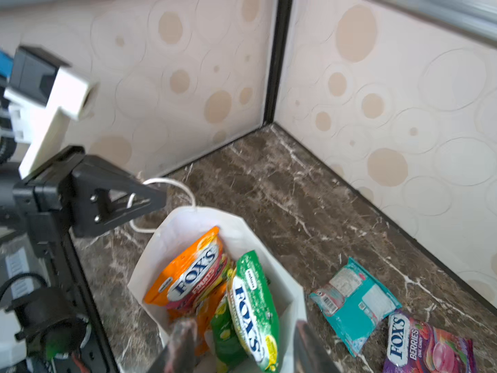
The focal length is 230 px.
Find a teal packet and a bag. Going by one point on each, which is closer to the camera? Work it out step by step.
Teal packet: at (354, 301), depth ≈ 48.7 cm
Bag: at (173, 240), depth ≈ 33.7 cm
Comparison: 33.7 < 48.7
Answer: bag
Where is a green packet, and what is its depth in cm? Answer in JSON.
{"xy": [256, 321], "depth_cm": 27.8}
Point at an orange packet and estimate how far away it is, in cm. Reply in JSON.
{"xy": [183, 285], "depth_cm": 33.3}
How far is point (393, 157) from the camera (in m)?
0.596
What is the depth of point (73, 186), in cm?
20.0
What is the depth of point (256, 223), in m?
0.620
